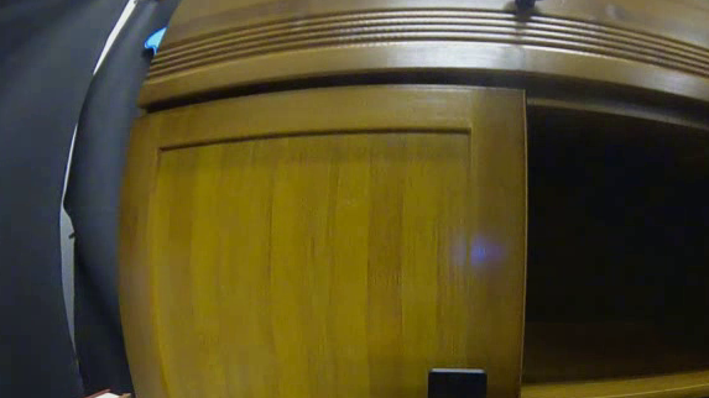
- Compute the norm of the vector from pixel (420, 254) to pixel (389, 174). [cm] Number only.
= 5.6
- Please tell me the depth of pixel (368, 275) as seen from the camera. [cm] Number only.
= 23.0
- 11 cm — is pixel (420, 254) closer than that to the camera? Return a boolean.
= false
